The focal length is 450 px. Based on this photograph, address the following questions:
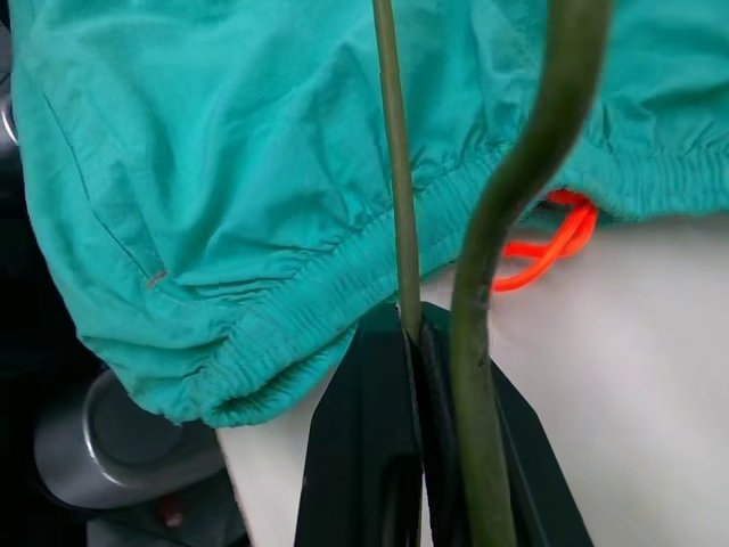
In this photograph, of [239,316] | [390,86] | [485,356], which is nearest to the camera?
[485,356]

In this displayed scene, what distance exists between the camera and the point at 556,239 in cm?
13.8

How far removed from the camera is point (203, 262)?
5.69 inches

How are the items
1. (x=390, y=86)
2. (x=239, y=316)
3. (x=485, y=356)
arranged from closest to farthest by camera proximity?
(x=485, y=356), (x=390, y=86), (x=239, y=316)

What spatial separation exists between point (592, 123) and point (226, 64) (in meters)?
0.126

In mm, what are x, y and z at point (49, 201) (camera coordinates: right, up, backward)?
(-109, 26, -157)

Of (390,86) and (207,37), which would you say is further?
(207,37)

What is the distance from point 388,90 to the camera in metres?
0.090

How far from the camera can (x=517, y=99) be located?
13.3 centimetres

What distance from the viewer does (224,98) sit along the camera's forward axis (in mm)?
155

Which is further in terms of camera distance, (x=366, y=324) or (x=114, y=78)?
(x=114, y=78)

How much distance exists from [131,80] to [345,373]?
0.152m

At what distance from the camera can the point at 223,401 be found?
135mm

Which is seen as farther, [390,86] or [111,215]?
[111,215]

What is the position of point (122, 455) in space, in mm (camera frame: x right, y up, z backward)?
(-146, -113, -275)

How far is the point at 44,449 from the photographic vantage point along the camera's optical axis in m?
0.272

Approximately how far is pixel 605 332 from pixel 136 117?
0.178m

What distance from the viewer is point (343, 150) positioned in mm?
139

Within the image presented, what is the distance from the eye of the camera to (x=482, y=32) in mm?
138

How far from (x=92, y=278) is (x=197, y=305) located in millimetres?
39

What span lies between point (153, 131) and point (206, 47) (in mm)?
40

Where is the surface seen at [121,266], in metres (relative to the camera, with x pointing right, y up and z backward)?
(-0.077, 0.002, -0.145)

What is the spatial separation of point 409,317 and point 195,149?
0.362 feet
